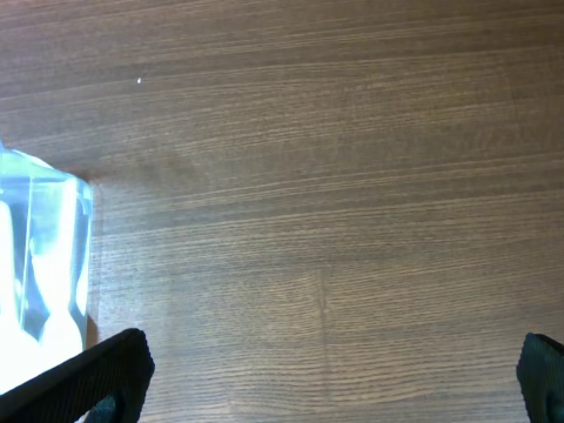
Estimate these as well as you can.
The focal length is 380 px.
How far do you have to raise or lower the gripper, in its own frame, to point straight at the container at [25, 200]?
Move the gripper 2.0 in down.
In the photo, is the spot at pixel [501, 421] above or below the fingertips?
In the photo, the spot at pixel [501, 421] is below the fingertips.
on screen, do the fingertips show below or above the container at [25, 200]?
The fingertips appear below the container at [25, 200] in the 2D image.
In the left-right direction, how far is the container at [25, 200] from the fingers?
My estimate is 10.0 in to the left.
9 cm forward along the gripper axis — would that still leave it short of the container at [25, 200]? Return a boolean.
True
